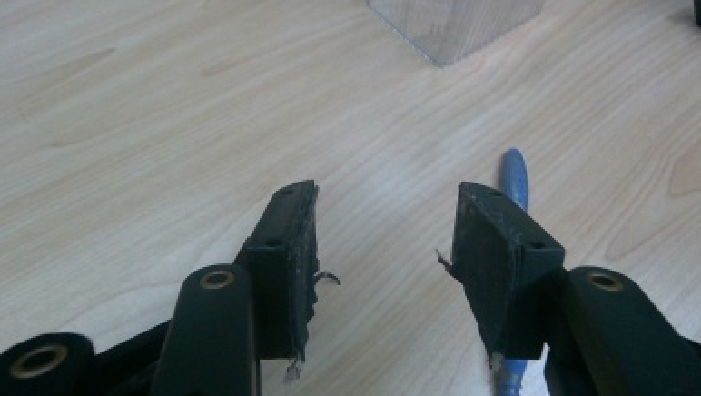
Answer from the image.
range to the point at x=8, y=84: 23.3 cm
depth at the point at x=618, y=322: 6.0 cm
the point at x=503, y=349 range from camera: 8.0 cm
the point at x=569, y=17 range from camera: 27.8 cm
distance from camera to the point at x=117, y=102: 22.9 cm
